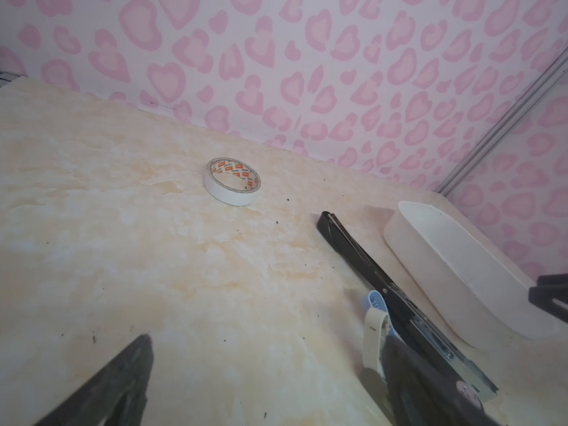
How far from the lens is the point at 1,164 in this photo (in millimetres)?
248

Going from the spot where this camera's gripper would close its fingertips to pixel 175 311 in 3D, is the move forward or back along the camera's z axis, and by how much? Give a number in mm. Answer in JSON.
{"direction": "forward", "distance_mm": 127}

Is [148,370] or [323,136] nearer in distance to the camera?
[148,370]

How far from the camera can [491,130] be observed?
30.23 inches

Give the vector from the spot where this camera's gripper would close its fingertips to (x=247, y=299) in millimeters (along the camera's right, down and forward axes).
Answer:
(-33, 39, 170)

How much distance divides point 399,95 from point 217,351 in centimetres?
66.7

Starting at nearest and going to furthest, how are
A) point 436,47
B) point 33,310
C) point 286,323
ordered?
point 33,310 < point 286,323 < point 436,47

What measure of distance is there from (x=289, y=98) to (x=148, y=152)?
33.4 centimetres

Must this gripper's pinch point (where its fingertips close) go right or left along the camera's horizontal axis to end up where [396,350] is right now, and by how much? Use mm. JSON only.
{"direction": "right", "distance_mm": 48}

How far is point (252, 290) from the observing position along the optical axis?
275 mm

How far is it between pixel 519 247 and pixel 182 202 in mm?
874

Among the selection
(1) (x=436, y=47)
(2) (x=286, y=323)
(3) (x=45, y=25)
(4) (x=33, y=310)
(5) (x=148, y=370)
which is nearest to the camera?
(5) (x=148, y=370)

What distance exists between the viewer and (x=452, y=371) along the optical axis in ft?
0.966

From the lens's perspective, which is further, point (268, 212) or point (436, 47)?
point (436, 47)

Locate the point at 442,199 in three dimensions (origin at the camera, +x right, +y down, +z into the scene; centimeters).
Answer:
(50.4, -4.0, 81.3)

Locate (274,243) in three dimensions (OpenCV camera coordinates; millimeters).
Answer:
(-15, 41, 345)

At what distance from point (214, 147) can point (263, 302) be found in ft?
1.043

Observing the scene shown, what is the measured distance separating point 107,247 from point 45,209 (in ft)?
0.259

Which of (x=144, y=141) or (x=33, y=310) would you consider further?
(x=144, y=141)

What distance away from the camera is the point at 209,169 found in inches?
14.30

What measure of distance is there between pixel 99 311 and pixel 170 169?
0.734 ft

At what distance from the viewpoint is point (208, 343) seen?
0.215 m

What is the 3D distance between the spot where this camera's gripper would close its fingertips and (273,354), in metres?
0.161

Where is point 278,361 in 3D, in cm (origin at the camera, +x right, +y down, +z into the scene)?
(-0.7, 13.5, 23.1)

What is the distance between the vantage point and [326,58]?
1.725ft

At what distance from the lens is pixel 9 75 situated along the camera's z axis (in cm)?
38.9

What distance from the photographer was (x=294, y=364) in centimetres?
23.6
